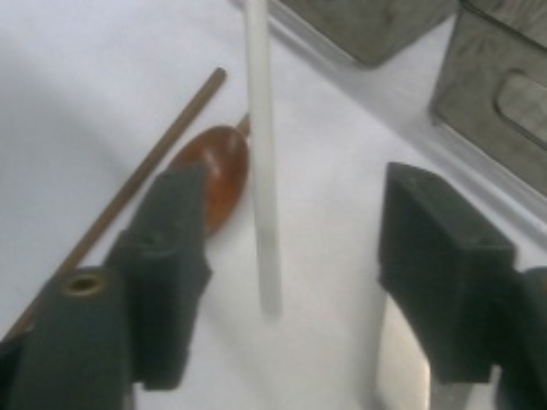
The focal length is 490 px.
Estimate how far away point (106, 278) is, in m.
0.069
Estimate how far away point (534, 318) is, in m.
0.062
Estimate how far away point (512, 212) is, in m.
0.238
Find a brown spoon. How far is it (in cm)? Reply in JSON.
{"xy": [217, 172], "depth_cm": 24.1}
